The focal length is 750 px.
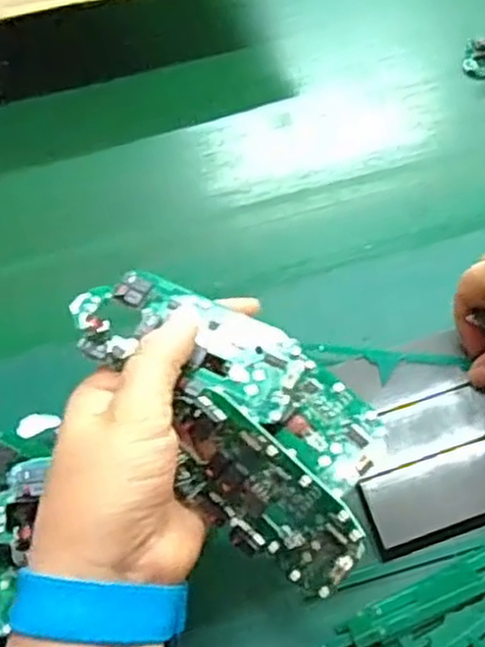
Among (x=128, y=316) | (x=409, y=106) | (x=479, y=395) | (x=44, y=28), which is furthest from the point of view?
(x=44, y=28)

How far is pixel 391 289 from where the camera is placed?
1.408 feet

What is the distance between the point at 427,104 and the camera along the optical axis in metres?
0.519

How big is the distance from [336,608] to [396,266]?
0.647 feet

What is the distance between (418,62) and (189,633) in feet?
1.408

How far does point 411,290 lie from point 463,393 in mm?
74

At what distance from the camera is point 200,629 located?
1.128 ft

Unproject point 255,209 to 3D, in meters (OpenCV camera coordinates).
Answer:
(0.010, -0.074, 0.490)

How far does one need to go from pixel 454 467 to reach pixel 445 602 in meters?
0.064

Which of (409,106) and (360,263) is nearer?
(360,263)

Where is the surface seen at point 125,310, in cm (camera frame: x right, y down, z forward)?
(-4.8, -0.6, 32.8)

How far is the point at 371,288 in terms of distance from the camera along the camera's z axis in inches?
17.05

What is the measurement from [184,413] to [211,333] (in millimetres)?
41

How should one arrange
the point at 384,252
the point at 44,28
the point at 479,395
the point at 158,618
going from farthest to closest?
the point at 44,28, the point at 384,252, the point at 479,395, the point at 158,618

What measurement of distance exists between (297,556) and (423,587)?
81 millimetres

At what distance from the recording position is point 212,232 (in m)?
0.486

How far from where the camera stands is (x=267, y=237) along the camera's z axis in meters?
0.475

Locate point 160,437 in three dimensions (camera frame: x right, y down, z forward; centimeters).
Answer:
(-2.9, 4.2, 28.6)

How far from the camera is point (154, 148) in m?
0.540

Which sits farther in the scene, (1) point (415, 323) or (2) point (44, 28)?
(2) point (44, 28)

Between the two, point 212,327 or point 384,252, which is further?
point 384,252

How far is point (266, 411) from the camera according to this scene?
0.315 metres

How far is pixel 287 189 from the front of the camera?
0.495 m
